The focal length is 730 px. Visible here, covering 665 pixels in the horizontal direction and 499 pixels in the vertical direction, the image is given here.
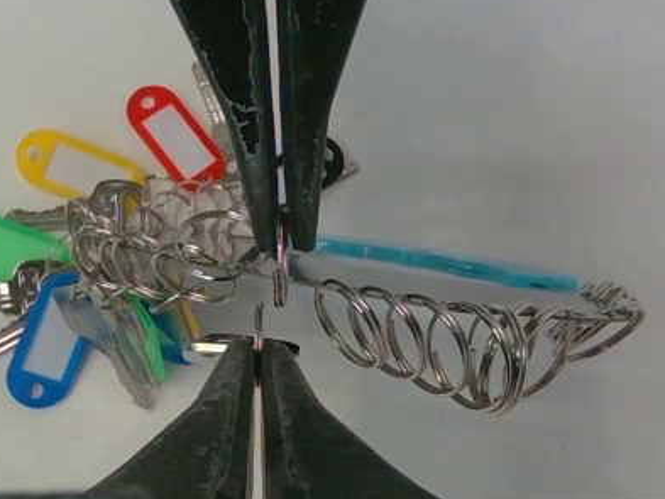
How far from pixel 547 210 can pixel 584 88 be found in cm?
6.9

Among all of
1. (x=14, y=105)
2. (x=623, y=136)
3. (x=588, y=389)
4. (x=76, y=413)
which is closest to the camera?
(x=76, y=413)

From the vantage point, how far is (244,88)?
5.09 inches

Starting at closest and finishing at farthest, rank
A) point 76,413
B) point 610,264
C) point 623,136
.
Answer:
point 76,413 < point 610,264 < point 623,136

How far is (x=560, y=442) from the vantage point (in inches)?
12.21

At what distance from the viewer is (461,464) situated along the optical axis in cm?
29.3

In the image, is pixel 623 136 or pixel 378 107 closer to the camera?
pixel 378 107

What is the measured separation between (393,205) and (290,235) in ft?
0.510

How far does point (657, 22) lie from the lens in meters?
0.391

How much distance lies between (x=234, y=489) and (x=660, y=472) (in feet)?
0.971

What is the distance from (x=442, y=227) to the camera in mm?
318

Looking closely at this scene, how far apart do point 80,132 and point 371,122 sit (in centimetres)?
12.2

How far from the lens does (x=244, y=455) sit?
0.286 ft

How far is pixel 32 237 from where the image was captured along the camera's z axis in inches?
9.99

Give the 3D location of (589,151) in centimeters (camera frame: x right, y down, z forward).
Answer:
(11.9, -4.6, 35.5)

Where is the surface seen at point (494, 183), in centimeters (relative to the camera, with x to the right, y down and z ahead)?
(7.1, -2.9, 33.3)

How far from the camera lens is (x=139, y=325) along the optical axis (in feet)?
0.772

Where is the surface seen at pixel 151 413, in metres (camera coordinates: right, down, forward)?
(-0.066, 0.059, 0.256)

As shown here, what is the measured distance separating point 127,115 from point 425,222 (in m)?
0.131

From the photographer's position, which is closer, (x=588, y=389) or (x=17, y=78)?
(x=17, y=78)

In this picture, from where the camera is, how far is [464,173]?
329mm

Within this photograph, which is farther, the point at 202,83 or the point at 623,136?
the point at 623,136

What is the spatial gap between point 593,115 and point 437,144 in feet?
0.285
